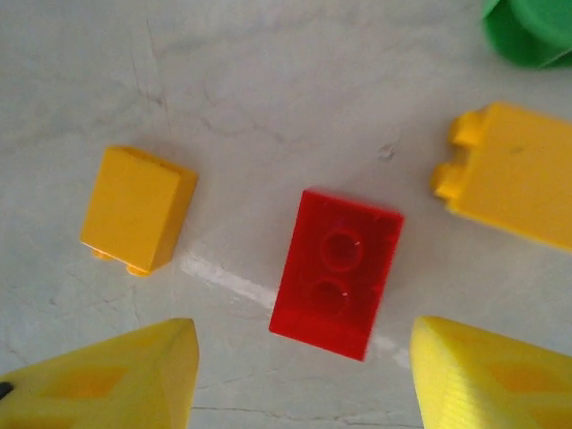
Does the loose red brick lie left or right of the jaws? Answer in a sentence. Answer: To reach the loose red brick, the hand has to go right.
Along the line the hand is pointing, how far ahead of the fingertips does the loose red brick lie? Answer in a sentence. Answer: Along the tool axis, the loose red brick sits beyond the tool tip by 3.5 cm.
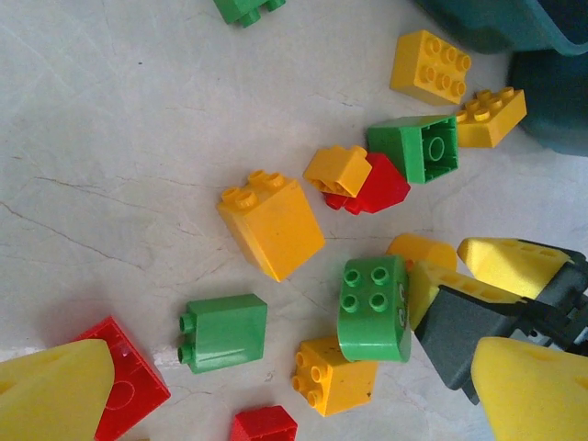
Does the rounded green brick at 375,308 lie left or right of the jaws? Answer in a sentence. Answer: To reach the rounded green brick at 375,308, the hand has to go right.
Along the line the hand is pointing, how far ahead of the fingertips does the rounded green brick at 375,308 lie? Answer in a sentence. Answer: Along the tool axis, the rounded green brick at 375,308 sits beyond the tool tip by 8.1 cm.
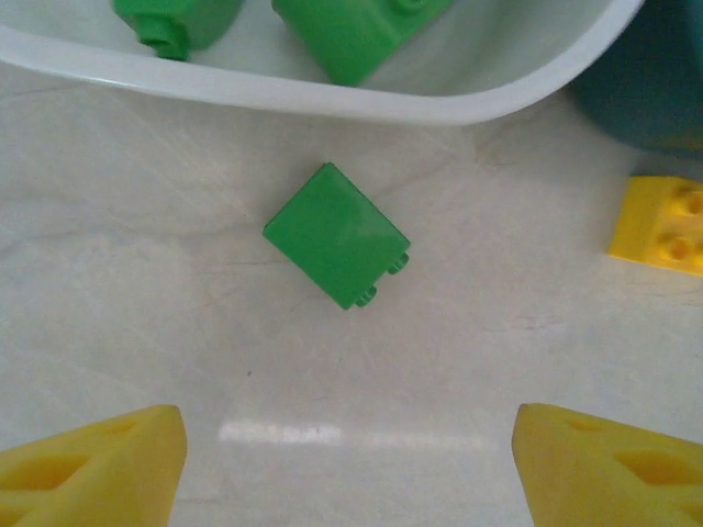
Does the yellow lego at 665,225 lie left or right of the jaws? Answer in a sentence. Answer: To reach the yellow lego at 665,225, the hand has to go right.
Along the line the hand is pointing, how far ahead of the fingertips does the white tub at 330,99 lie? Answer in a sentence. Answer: Along the tool axis, the white tub sits beyond the tool tip by 2.0 cm.
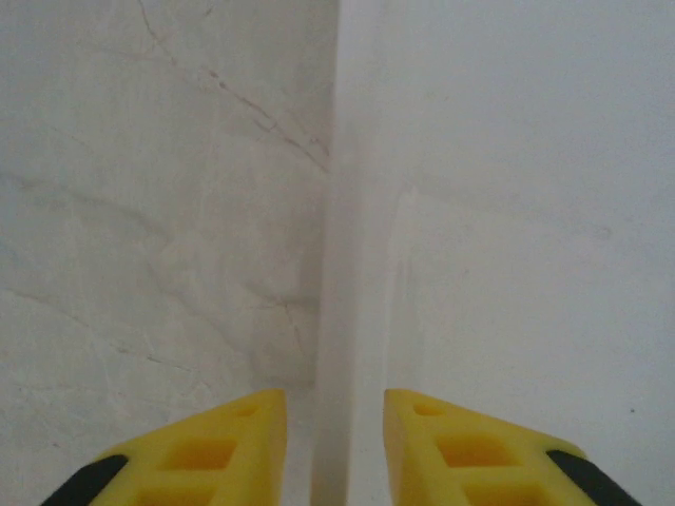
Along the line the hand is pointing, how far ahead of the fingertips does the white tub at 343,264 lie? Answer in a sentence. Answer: Along the tool axis, the white tub at 343,264 sits beyond the tool tip by 4.5 cm.
